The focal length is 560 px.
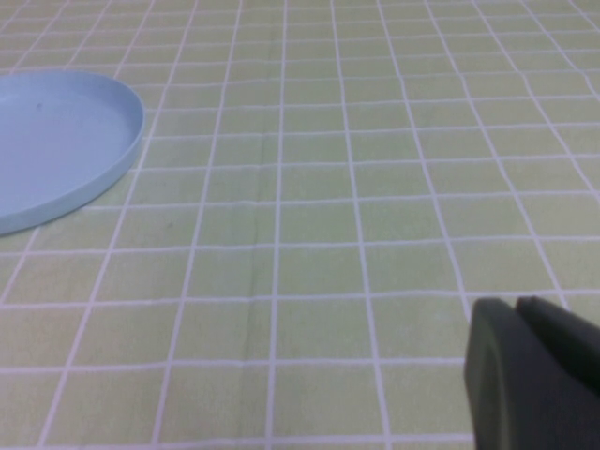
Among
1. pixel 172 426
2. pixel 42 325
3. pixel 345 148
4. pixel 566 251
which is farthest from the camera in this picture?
pixel 345 148

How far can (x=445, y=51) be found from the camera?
489 millimetres

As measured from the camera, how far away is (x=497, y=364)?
0.290 ft

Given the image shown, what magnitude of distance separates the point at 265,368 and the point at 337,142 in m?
0.188

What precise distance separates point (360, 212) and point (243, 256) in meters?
0.077

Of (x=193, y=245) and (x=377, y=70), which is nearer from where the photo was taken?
(x=193, y=245)

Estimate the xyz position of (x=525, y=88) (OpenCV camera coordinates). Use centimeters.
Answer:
(18.1, -11.1, 44.0)

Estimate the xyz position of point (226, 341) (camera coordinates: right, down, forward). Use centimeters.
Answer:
(-3.1, 5.2, 26.8)

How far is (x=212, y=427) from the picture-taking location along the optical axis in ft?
0.773

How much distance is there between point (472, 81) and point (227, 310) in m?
0.290

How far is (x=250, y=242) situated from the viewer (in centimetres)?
31.9

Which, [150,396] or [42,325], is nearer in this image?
[150,396]

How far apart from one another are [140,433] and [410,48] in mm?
393

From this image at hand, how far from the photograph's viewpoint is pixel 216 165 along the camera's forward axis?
1.227 ft

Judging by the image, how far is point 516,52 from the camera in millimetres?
485

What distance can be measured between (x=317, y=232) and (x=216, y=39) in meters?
0.273

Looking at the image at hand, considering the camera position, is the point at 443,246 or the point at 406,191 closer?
the point at 443,246

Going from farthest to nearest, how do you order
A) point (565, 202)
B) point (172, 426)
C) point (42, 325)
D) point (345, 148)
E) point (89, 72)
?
1. point (89, 72)
2. point (345, 148)
3. point (565, 202)
4. point (42, 325)
5. point (172, 426)

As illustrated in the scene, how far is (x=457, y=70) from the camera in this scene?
0.462 m

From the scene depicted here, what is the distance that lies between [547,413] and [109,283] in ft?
0.845

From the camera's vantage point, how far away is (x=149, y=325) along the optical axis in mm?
276

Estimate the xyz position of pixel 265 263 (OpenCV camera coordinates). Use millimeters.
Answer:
(-14, 18, 306)

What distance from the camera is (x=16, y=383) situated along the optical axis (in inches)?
9.96
